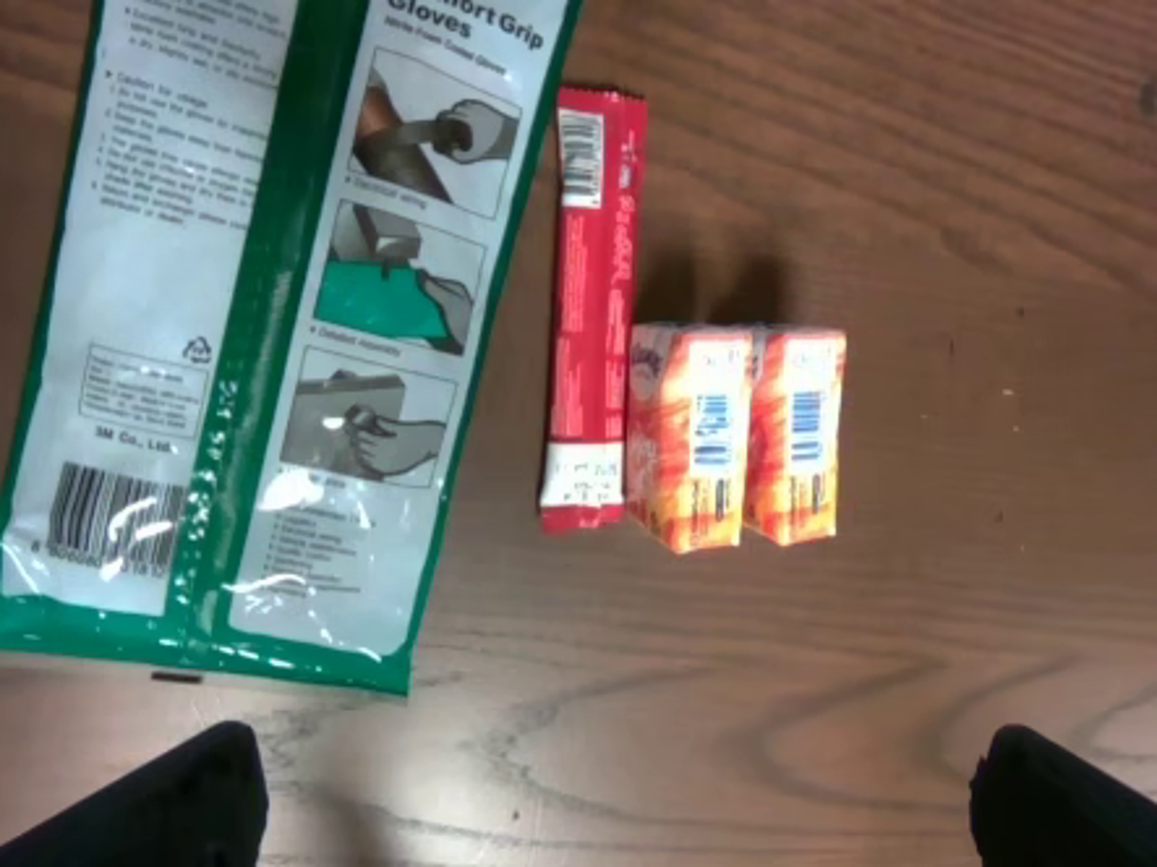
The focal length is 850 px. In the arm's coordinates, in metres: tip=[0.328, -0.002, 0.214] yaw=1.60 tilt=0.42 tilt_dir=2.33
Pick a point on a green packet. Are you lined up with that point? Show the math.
Green packet: at (244, 343)
Where the gripper would land: (418, 465)
Gap right in the image ≈ -0.053 m
Gap up in the image ≈ 0.042 m
Image right, in the arm's axes = (cos(yaw), sin(yaw)) = (cos(1.60), sin(1.60)) = (-0.029, 1.000)
Image up, in the arm's axes = (-sin(yaw), cos(yaw)) = (-1.000, -0.029)
Move = gap right · image right + gap up · image up = -0.053 · (-0.029, 1.000) + 0.042 · (-1.000, -0.029) = (-0.040, -0.054) m
Target = tip + move = (0.328, -0.002) + (-0.040, -0.054) = (0.288, -0.056) m
Length of the move = √((-0.040)² + (-0.054)²) = 0.067 m
Lined up (within 0.02 m)? 0.067 ≥ 0.02, so no
